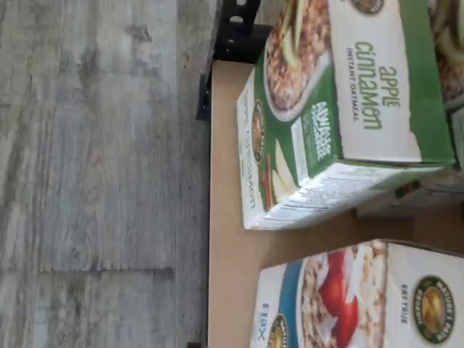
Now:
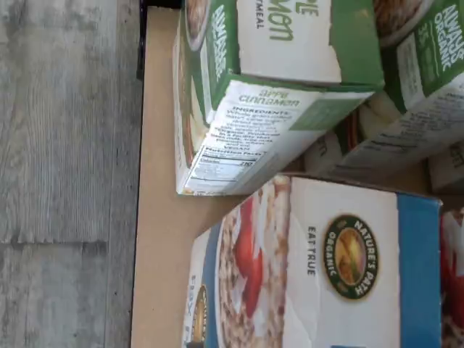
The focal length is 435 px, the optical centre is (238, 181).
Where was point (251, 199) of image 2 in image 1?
[342, 252]
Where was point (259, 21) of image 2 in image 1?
[355, 114]
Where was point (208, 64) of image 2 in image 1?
[304, 140]
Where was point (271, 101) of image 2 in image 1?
[361, 174]
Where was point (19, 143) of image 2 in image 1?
[96, 180]
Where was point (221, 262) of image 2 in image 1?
[304, 299]
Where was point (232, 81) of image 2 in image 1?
[335, 163]
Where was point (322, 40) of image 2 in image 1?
[404, 127]
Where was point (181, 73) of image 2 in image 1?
[258, 130]
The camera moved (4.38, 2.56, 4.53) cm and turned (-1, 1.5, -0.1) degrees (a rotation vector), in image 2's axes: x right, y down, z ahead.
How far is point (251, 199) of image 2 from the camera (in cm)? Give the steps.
In image 1: (342, 252)
Lens distortion: small
Without the rotation = (342, 252) rotated by (1, -1.5, 0.1) degrees = (330, 244)
Disparity in x = 330 - 251 = 79 px
Pixels from centre = 330 - 238 = 92 px
Depth = (focal length × move right - pixels from centre × move ahead) / disparity = (435 × 4.38 - 92 × 4.53) / 79 = (1905.3 - 416.76) / 79 = 1488.54 / 79 = 18.8 cm
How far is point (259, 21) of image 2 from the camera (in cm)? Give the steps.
In image 1: (355, 114)
Lens distortion: small
Without the rotation = (355, 114) rotated by (1, -1.5, 0.1) degrees = (343, 107)
Disparity in y = 107 - 21 = 86 px
Pixels from centre = 107 - 181 = -74 px
Depth = (focal length × move down - pixels from centre × move ahead) / disparity = (435 × 2.56 - (-74) × 4.53) / 86 = (1113.6 - (-335.22)) / 86 = 1448.82 / 86 = 16.8 cm
